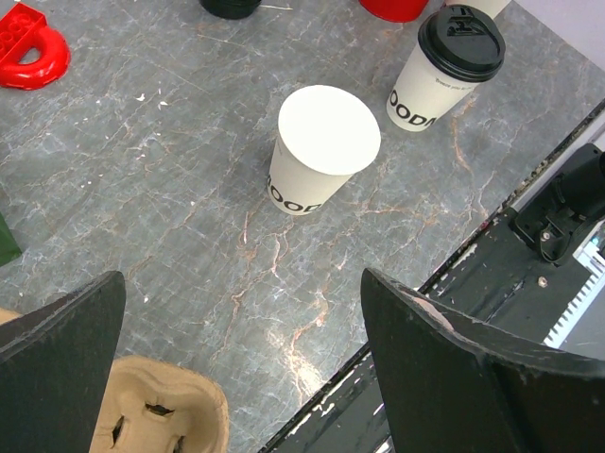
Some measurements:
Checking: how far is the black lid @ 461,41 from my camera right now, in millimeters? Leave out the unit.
397
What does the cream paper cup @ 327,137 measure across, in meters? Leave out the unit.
0.080
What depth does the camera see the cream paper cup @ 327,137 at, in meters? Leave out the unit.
0.336
